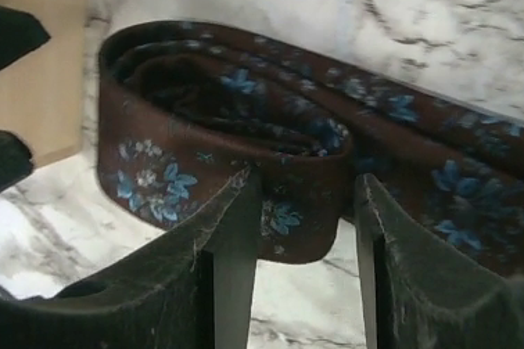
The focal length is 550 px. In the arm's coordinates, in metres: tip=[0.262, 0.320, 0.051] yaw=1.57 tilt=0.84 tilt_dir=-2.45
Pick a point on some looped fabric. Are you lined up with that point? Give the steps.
Looped fabric: at (204, 101)
Spot straight below the gripper: (306, 187)
Offset right in the image ≈ -0.050 m
Offset up in the image ≈ 0.016 m
Image right, in the arm's axes = (cos(yaw), sin(yaw)) = (cos(1.57), sin(1.57)) = (0.001, 1.000)
Image up, in the arm's axes = (-sin(yaw), cos(yaw)) = (-1.000, 0.001)
Move = offset right × image right + offset up × image up = -0.050 × (0.001, 1.000) + 0.016 × (-1.000, 0.001) = (-0.016, -0.050) m
Target = tip + move = (0.262, 0.320) + (-0.016, -0.050) = (0.246, 0.270) m
Distance to move = √((-0.016)² + (-0.050)²) = 0.052 m
Lined up (within 0.02 m)? 0.052 ≥ 0.02, so no
